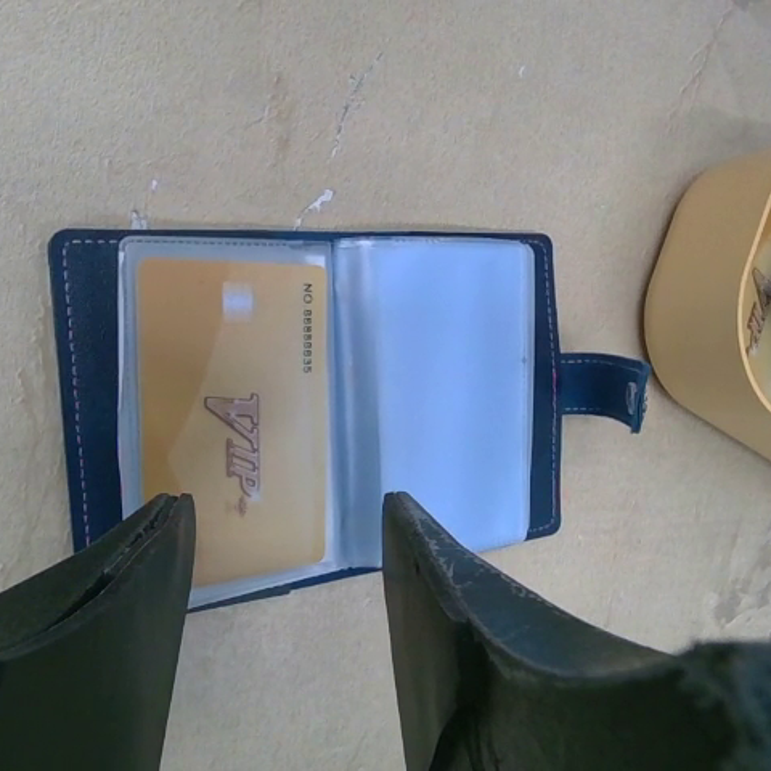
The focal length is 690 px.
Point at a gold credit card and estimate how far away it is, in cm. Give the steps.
Pixel: (228, 314)
Opposite edges: (230, 261), (234, 579)
Size in the image = sqrt((234 - 230)^2 + (579 - 261)^2) = 318 px
Physical size ≈ 8.5 cm
Distance = focal length * physical size / size in the image = 690 * 8.5 / 318 = 18.4 cm
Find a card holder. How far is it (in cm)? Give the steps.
Pixel: (309, 370)
Opposite edges: (348, 233), (348, 574)
Size in the image = 574 - 233 = 341 px
Physical size ≈ 10.0 cm
Distance = focal length * physical size / size in the image = 690 * 10.0 / 341 = 20.2 cm
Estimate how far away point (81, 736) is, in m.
0.076
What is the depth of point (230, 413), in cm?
18.2
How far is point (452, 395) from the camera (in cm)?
20.9
